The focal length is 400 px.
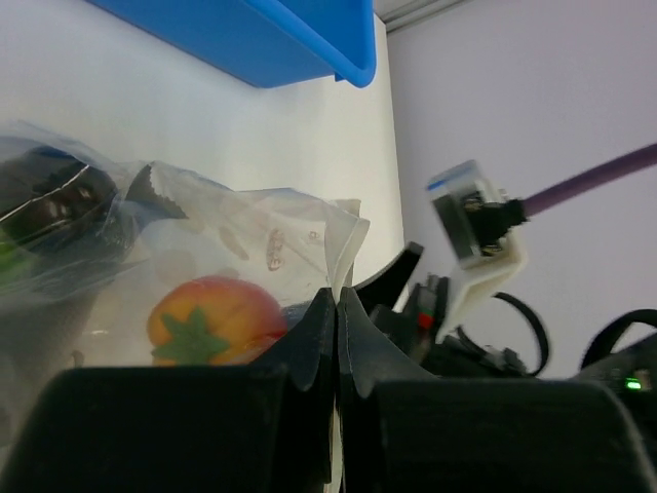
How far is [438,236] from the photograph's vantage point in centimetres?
73.2

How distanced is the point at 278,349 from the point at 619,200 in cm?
67.3

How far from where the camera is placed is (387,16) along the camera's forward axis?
2.598ft

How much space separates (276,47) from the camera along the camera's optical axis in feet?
1.123

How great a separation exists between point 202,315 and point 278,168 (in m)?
0.274

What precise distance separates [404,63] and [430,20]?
0.090 metres

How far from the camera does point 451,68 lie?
2.428 feet

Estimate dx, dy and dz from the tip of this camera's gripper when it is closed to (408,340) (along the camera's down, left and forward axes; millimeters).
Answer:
(19, -29, 13)

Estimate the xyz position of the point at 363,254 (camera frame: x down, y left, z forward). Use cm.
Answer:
(1.1, -4.5, 60.3)

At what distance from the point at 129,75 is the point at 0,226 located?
0.156 m

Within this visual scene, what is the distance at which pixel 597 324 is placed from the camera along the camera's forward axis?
1.956 feet

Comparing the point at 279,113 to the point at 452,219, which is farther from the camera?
the point at 279,113

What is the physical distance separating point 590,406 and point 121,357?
0.979ft

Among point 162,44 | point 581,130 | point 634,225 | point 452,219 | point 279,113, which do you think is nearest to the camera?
point 452,219

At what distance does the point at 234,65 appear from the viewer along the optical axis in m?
0.386

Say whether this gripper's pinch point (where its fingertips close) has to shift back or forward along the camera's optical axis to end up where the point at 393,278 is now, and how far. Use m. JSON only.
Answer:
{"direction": "forward", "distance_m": 0.089}

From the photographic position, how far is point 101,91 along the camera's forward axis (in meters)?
0.299

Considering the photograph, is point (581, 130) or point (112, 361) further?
point (581, 130)

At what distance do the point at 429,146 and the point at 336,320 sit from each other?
2.302 feet

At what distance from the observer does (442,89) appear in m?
0.746

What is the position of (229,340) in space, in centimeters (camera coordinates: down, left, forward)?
(4.9, 5.5, 21.2)

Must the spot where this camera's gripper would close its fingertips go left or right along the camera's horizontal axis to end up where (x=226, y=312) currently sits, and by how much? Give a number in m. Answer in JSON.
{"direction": "left", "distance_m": 0.060}

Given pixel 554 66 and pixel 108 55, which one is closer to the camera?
pixel 108 55

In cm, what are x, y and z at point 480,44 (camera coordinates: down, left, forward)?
(-36.3, -26.4, 71.3)

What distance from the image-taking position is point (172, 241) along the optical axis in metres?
0.323

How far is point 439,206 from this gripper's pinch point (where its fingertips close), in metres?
0.057

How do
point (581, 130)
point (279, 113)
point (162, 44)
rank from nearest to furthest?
point (162, 44)
point (279, 113)
point (581, 130)
